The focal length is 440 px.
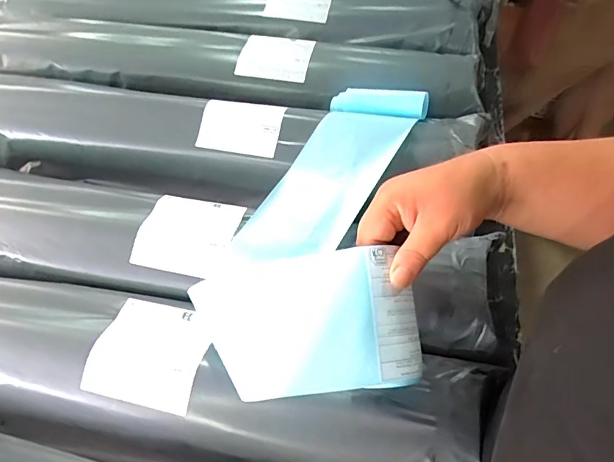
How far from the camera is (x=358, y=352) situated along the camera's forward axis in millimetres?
318

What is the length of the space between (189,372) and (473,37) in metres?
0.616

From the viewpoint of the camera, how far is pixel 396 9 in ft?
2.263

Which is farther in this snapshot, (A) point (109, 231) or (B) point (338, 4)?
(B) point (338, 4)

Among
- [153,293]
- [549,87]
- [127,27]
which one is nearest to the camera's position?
[153,293]

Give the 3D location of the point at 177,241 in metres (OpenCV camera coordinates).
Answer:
(-0.139, 0.011, 0.476)

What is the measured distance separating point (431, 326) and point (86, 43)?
0.661 metres

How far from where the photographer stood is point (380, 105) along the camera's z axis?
55.8 cm

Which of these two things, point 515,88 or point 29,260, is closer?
point 29,260

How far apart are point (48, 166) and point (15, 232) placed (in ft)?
0.553

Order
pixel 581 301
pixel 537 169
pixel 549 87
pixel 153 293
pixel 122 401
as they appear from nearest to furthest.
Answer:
pixel 581 301 < pixel 537 169 < pixel 122 401 < pixel 153 293 < pixel 549 87

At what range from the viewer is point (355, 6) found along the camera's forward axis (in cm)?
70.9

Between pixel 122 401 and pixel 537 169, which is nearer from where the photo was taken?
pixel 537 169

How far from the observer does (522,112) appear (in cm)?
141.6

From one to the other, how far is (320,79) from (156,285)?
0.358m

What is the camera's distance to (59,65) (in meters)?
0.685

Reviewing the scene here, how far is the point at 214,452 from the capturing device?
0.390m

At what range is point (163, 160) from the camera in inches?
22.42

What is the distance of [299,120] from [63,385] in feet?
1.250

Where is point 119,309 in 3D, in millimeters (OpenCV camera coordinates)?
(-188, 79, 445)

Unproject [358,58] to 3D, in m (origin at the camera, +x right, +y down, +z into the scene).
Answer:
(0.074, -0.248, 0.637)

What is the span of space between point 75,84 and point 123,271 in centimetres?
35.2

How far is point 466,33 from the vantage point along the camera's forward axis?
2.202 feet
